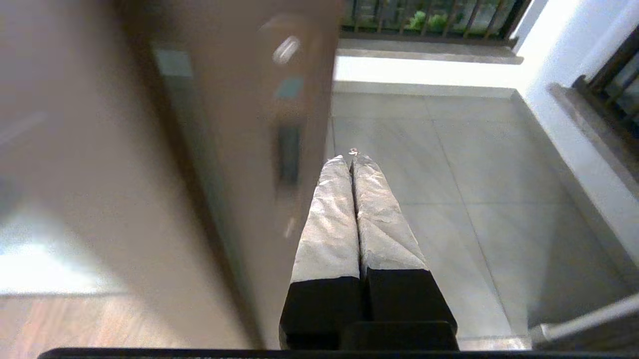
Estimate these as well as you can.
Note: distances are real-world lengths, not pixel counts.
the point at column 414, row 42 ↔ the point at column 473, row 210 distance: 1.0 meters
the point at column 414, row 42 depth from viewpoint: 1.9 meters
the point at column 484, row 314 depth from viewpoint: 1.2 meters
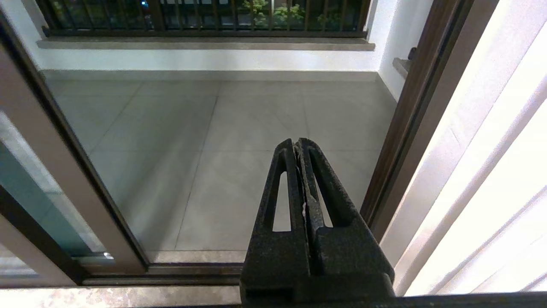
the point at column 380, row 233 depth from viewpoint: 0.9 meters
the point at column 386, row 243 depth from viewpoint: 0.9 meters
